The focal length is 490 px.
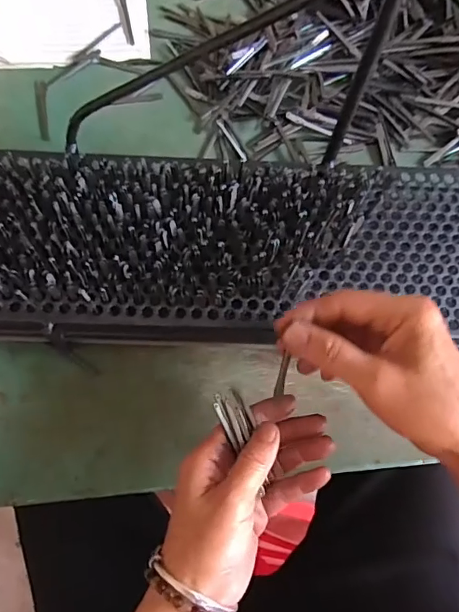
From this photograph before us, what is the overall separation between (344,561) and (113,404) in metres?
0.25

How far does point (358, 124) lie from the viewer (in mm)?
491

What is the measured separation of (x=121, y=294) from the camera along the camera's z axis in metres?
0.35

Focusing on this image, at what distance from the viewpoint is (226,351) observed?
0.41m

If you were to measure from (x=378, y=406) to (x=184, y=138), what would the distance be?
328 mm

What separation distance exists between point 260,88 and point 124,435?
34.9 centimetres

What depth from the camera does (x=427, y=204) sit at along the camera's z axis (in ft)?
1.30

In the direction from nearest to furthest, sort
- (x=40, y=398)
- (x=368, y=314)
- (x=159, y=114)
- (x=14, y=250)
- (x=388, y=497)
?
1. (x=368, y=314)
2. (x=14, y=250)
3. (x=40, y=398)
4. (x=388, y=497)
5. (x=159, y=114)

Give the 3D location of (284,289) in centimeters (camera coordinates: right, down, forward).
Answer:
(4.0, -1.1, 36.1)

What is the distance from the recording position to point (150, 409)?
15.67 inches

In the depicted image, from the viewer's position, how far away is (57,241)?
34.8 centimetres

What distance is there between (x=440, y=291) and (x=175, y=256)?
19.8 centimetres

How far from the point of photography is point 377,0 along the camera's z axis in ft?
1.73

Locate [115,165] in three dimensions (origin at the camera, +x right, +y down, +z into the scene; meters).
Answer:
(-0.087, -0.105, 0.373)

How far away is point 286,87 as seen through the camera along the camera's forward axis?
49.2cm

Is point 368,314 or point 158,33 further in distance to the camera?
point 158,33

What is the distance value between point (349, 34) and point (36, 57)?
1.053 feet

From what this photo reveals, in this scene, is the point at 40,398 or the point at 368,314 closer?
the point at 368,314

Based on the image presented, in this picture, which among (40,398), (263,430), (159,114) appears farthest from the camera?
(159,114)

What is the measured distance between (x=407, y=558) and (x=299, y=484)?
0.583ft

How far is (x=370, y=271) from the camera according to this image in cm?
37.3

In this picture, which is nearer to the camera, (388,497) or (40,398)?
(40,398)

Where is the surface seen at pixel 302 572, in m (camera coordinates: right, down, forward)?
(0.066, 0.241, 0.426)
